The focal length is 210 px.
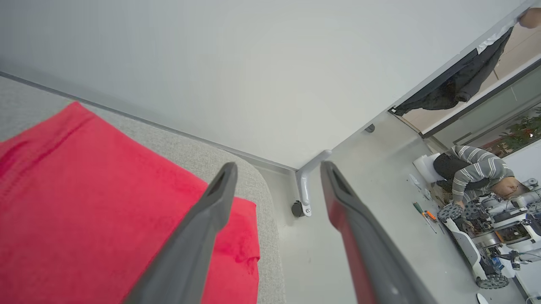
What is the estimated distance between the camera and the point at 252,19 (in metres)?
0.426

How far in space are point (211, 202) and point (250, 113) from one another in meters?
0.554

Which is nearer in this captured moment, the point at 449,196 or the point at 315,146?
the point at 315,146

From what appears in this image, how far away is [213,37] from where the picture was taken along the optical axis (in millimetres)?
447

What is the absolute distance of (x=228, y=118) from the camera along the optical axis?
0.629 meters

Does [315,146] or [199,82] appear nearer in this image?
[199,82]

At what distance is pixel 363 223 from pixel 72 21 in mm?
603

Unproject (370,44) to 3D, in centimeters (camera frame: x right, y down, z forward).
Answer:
(23.9, -25.3, 48.8)

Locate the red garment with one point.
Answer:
[84, 203]

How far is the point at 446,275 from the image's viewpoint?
1.427 metres

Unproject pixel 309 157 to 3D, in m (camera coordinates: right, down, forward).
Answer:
(0.159, 0.028, 0.827)

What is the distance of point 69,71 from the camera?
1.549 feet

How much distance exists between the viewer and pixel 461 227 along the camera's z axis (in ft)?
5.990

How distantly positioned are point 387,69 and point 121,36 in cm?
63.3

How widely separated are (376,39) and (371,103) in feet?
0.660

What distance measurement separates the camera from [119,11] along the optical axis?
0.391 m

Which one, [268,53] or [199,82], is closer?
[268,53]

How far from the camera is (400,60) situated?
52.7cm
